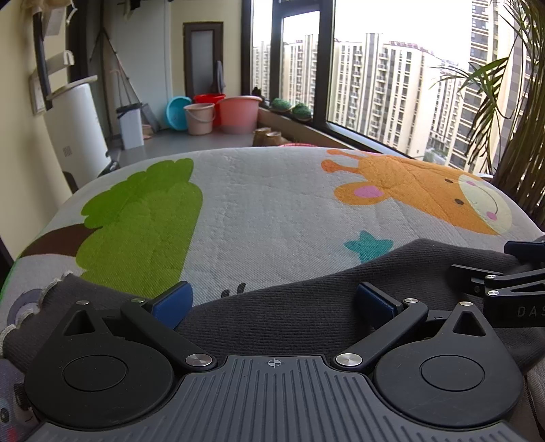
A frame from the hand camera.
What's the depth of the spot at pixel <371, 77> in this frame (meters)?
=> 1.27 meters
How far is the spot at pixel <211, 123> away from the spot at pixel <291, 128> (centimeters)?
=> 82 centimeters
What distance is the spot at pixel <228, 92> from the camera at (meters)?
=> 2.58 meters
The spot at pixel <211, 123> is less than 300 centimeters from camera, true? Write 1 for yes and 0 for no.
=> 1
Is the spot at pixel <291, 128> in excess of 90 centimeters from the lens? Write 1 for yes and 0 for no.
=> 1
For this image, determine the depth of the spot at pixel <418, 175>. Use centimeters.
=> 31 centimeters
